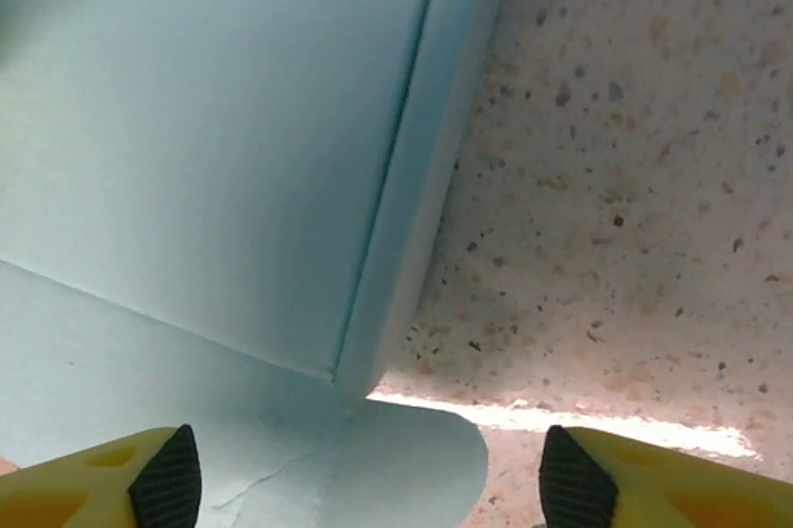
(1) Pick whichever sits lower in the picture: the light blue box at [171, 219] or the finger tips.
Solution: The finger tips are lower in the picture.
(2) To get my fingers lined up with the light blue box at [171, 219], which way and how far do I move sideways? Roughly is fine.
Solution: Taken left-right from the claw, the light blue box at [171, 219] is located 0.04 metres to the left.
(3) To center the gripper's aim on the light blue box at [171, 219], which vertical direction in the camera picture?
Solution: To line up on the light blue box at [171, 219], the camera view shows the gripper should go up.
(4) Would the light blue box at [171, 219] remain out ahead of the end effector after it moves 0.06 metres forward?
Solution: No.
